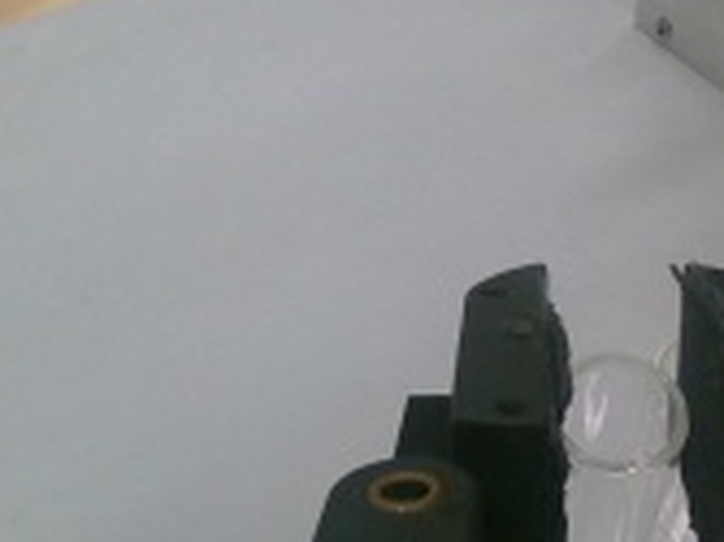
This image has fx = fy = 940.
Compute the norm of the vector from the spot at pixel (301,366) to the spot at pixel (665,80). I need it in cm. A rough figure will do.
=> 17 centimetres
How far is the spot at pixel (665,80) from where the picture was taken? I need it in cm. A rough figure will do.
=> 33 centimetres
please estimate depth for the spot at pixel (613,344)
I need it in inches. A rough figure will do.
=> 10 inches
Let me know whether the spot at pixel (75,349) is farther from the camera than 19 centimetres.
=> yes
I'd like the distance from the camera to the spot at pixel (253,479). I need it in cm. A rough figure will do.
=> 24 centimetres
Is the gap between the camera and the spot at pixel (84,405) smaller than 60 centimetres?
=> yes
